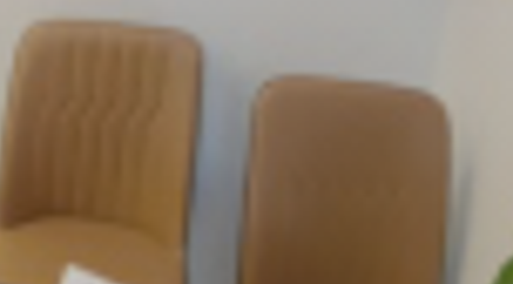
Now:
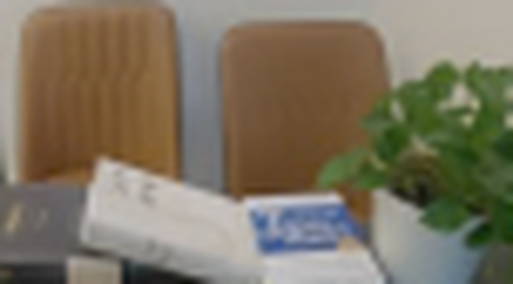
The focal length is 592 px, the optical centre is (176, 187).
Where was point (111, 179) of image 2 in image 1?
out of view
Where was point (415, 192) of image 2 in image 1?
out of view
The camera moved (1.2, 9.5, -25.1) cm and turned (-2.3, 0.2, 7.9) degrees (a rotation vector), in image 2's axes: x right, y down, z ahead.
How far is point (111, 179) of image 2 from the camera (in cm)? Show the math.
In image 1: out of view, so can't triangulate
Depth by eye: about 70.8 cm
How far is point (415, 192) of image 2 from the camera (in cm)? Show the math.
In image 1: out of view, so can't triangulate
Depth by eye: about 64.1 cm
